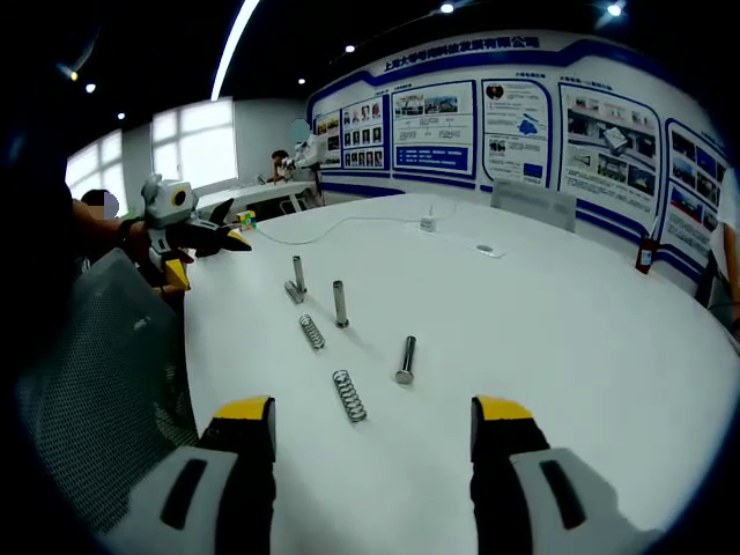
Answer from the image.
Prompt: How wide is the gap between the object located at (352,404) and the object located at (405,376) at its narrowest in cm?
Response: roughly 4 cm

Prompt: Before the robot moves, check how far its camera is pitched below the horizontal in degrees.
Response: roughly 28 deg

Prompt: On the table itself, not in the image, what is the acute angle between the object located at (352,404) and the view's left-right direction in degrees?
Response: roughly 68 deg

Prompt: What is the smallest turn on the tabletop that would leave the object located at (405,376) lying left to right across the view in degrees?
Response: roughly 79 deg

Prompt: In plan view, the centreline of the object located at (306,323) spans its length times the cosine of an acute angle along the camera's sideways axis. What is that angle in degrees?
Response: roughly 57 deg

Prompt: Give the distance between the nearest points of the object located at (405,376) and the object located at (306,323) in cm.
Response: roughly 9 cm

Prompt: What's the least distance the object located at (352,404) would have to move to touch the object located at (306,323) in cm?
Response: roughly 4 cm

